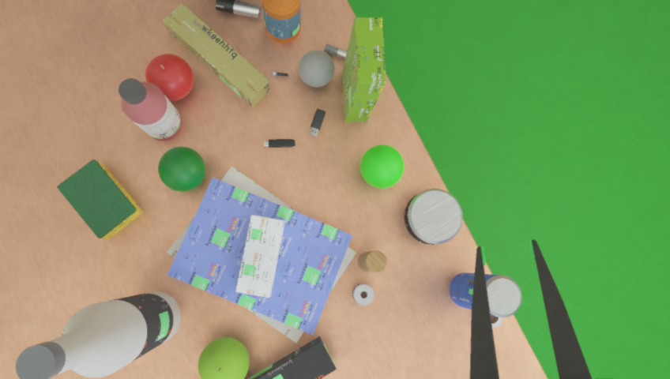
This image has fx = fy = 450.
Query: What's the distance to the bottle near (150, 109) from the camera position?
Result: 59 cm.
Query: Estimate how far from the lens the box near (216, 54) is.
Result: 69 cm.
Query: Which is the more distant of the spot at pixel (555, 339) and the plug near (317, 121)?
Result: The plug near (317, 121).
